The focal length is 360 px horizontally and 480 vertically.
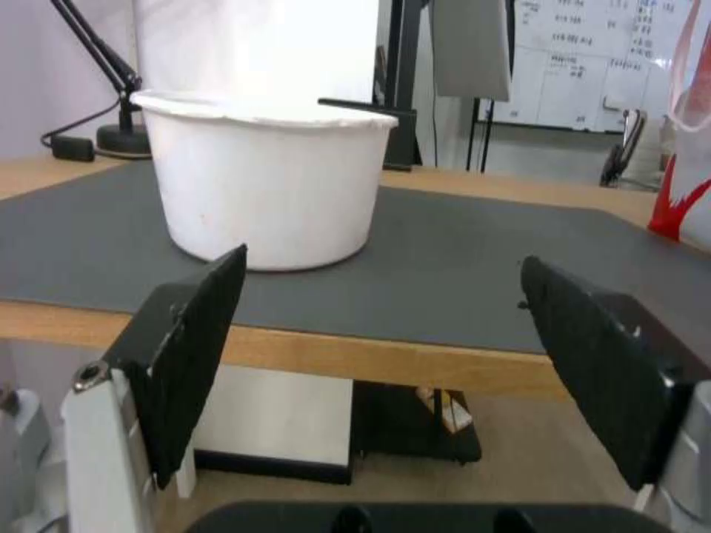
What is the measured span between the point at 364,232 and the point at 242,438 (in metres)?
0.933

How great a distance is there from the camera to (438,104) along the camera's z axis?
9.064 ft

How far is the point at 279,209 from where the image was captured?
275 mm

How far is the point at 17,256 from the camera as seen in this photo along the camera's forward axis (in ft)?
0.919

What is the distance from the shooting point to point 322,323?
25.3 cm

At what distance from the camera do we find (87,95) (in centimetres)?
80.6

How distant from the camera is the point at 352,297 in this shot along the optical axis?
28.5 cm

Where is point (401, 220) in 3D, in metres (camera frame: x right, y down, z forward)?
(0.060, -0.047, 0.458)

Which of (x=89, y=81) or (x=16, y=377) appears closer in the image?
(x=89, y=81)

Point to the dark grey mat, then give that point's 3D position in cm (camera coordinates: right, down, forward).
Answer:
[459, 260], at (10.8, -0.7, 36.9)

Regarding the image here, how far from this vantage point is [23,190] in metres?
0.404

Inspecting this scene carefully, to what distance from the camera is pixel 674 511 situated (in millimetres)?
71

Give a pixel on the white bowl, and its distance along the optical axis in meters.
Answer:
[266,188], 0.266 meters

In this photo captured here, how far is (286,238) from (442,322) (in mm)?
130

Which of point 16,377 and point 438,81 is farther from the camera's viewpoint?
point 438,81

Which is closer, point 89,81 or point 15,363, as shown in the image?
point 89,81

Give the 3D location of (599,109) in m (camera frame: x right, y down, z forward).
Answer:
(1.810, -0.891, 2.630)

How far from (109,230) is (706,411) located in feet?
1.345

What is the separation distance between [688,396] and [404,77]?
0.953 m
